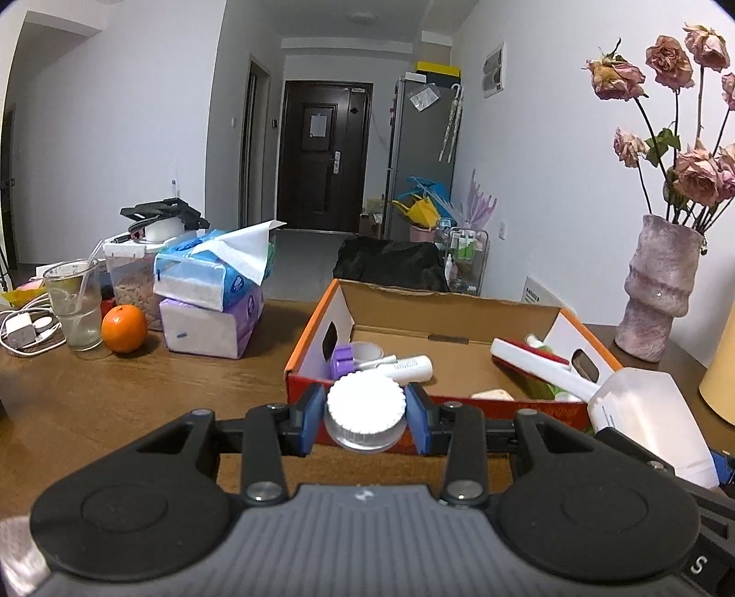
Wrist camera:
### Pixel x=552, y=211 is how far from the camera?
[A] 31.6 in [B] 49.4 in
B

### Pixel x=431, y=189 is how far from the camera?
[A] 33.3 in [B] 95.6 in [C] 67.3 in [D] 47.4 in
B

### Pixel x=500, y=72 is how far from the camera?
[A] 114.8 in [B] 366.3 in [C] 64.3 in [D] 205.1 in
C

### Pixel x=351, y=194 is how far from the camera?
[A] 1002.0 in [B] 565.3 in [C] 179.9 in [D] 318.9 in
C

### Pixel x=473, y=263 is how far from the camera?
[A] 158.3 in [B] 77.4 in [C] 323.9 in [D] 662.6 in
B

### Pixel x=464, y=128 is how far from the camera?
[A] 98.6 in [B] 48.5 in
A

